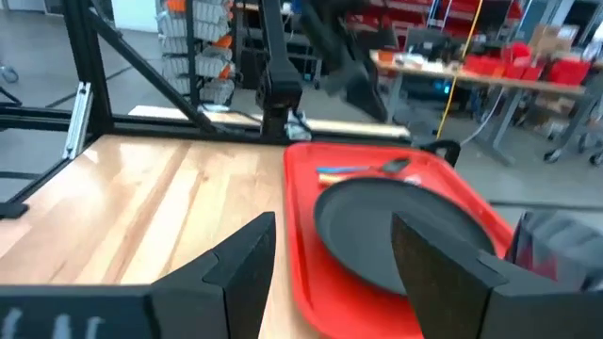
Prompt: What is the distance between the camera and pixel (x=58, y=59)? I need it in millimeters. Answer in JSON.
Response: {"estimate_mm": 3478}

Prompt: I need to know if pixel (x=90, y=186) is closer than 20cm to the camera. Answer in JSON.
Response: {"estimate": false}

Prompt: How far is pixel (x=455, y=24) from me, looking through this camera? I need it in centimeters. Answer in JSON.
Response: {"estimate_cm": 343.3}

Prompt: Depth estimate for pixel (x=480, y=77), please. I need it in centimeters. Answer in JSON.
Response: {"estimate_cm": 222.4}

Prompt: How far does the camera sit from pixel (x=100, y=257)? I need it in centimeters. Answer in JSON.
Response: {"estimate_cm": 34.6}

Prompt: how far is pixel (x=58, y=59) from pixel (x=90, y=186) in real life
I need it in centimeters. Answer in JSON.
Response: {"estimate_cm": 413.0}

